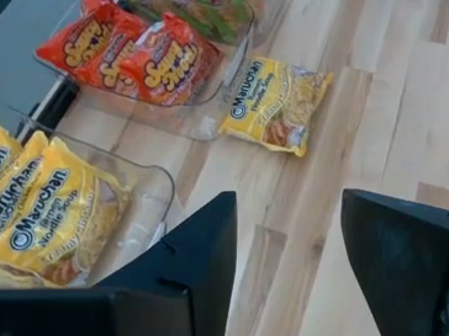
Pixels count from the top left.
Q: with the red-orange packet seen at <169, 64> stationary, does the gripper need to move left to line up with it? Answer in JSON.
A: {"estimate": true}
Q: Is the straight-line distance from the robot's fingertips to the yellow packet seen at <279, 97> at most 0.7 m? Answer in JSON.
A: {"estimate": true}
